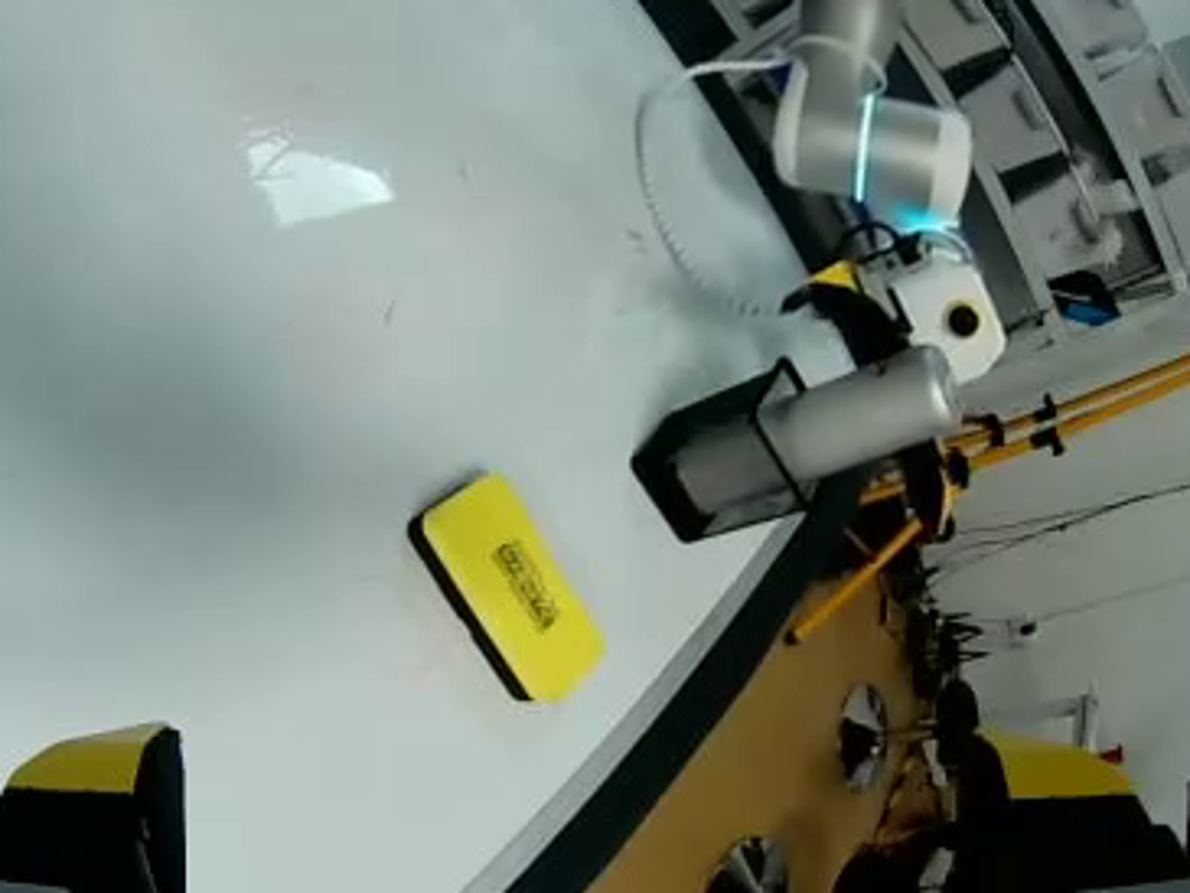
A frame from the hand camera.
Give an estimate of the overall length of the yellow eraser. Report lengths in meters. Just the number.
0.109
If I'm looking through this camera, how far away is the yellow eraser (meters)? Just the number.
0.312
